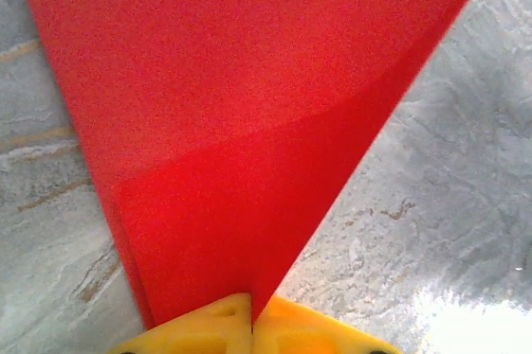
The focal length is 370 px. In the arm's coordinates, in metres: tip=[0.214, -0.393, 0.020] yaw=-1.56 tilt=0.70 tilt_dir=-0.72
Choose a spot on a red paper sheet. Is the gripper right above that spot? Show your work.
Red paper sheet: pixel (232, 79)
Spot straight below the gripper: (243, 310)
Error right in the picture ≈ -0.006 m
Error up in the picture ≈ 0.058 m
Picture right, in the arm's axes = (cos(yaw), sin(yaw)) = (cos(-1.56), sin(-1.56)) = (0.011, -1.000)
Picture up, in the arm's axes = (-sin(yaw), cos(yaw)) = (1.000, 0.011)
Move = error right × picture right + error up × picture up = -0.006 × (0.011, -1.000) + 0.058 × (1.000, 0.011) = (0.058, 0.007) m
Target = tip + move = (0.214, -0.393) + (0.058, 0.007) = (0.272, -0.386) m
Length of the move = √(0.058² + 0.007²) = 0.058 m
Lined up (within 0.02 m)? 0.058 ≥ 0.02, so no
